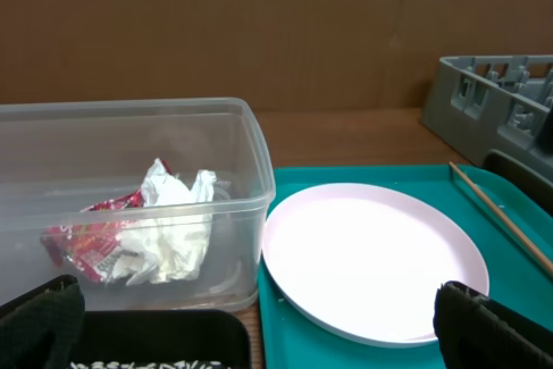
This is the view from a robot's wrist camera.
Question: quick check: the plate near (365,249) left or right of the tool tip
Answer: right

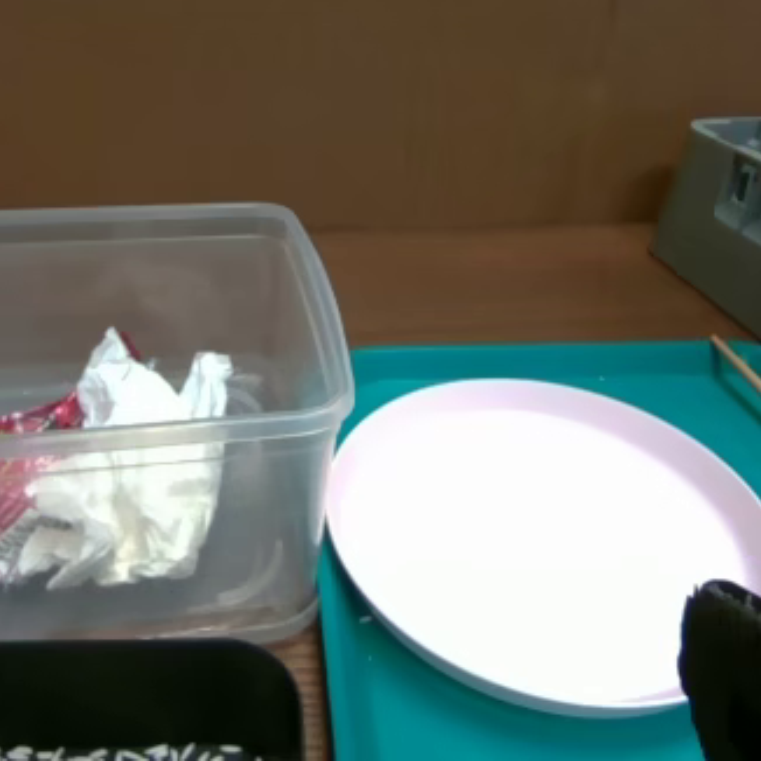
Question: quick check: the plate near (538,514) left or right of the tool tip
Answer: right

